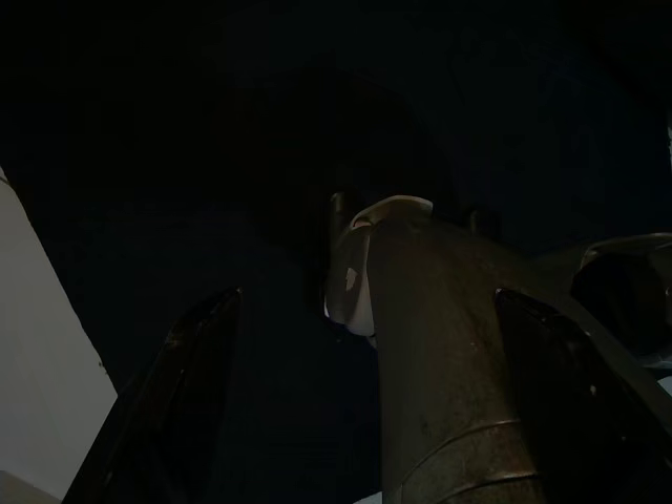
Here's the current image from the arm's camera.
Depth to point (104,278), please.
A: 272 mm
B: 569 mm
C: 62 mm
D: 130 mm
B

Which of the two, point (268,66) or point (496,399), is further from the camera?
A: point (268,66)
B: point (496,399)
A

Could you estimate how far point (512,309) is from the camera?
A: 218 mm
B: 101 mm
B

For this image, determine the depth of point (636,274).
A: 455 mm
B: 291 mm
B

Is point (466,164) out past 1000 mm from the camera?
A: No
B: Yes
A

Point (460,299) is how far from the camera?
A: 142 mm
B: 903 mm
C: 488 mm
D: 263 mm
A

How far is it from point (636,274) over to point (104,278)?
A: 591 mm
B: 144 mm
C: 292 mm
D: 71 mm
A

